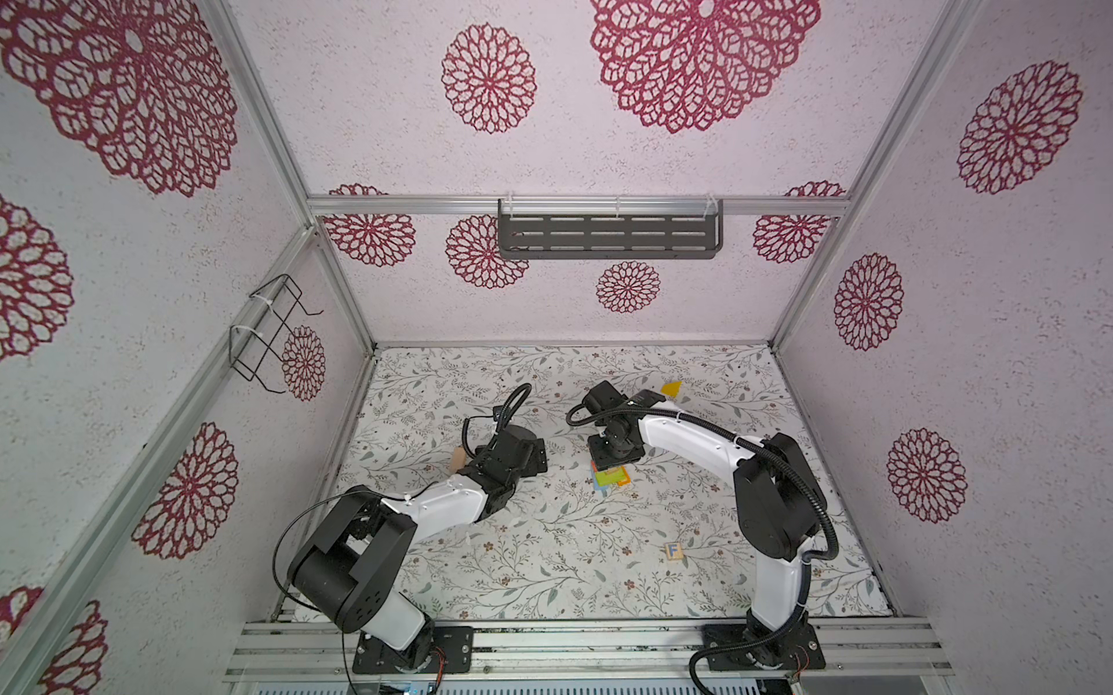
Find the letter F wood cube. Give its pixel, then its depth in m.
(673, 551), 0.857 m
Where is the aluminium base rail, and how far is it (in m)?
(531, 650), 0.769 m
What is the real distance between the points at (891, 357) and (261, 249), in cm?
126.8
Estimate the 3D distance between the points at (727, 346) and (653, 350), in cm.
21.6
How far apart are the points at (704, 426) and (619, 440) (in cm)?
15.3
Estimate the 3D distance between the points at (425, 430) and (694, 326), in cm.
80.4
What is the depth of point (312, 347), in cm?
100.6
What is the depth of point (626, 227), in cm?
95.5
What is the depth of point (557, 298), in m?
1.169
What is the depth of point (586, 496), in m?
0.943
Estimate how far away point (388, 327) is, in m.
1.237
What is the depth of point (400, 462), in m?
1.006
